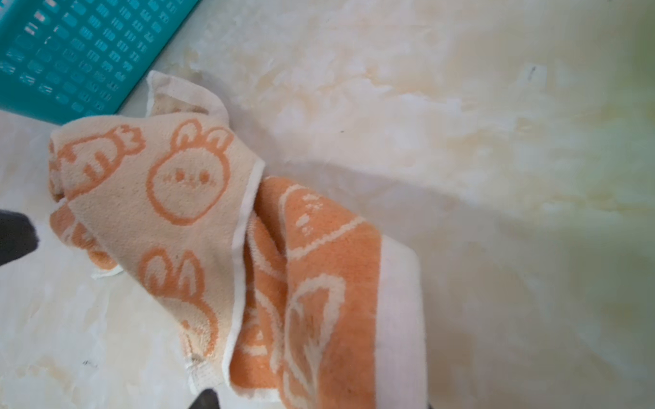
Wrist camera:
- camera range to the table near (521, 242): 0.150 metres.
- depth at the spot at pixel (270, 369): 0.161 metres.
- viewer distance to the blue basket near (61, 32): 0.234 metres.
- more remote of the spot at pixel (597, 158) and the spot at pixel (78, 242): The spot at pixel (78, 242).
- measured depth of the spot at pixel (180, 107): 0.255 metres.
- distance from camera to the spot at pixel (501, 117): 0.172 metres.
